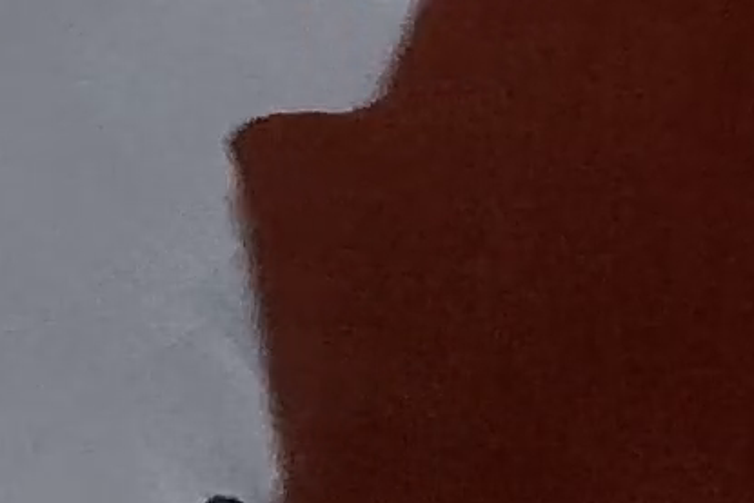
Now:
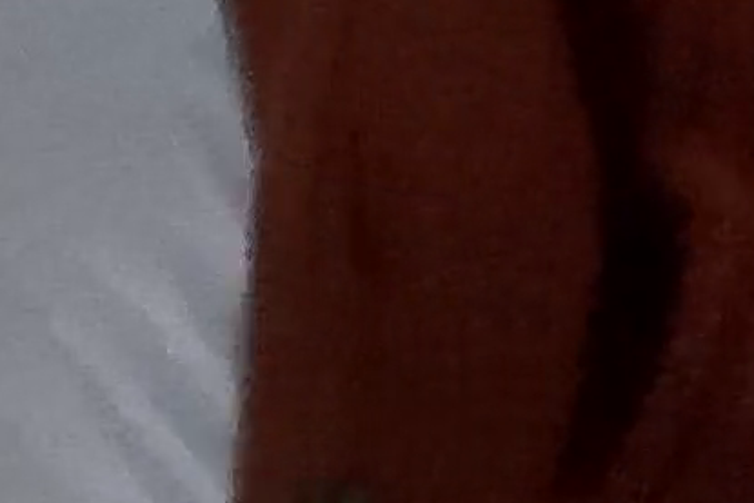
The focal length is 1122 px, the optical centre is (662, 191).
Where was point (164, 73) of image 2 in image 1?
[176, 316]
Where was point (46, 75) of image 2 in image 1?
[53, 307]
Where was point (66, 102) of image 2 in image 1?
[72, 343]
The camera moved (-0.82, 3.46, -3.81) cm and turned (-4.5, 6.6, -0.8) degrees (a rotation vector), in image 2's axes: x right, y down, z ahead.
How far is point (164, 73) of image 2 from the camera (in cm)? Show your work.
Match in image 1: (176, 316)
Lens distortion: too large to triangulate
Depth ≈ 23.7 cm
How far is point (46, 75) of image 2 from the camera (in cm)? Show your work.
Match in image 1: (53, 307)
Lens distortion: too large to triangulate
Depth ≈ 23.8 cm
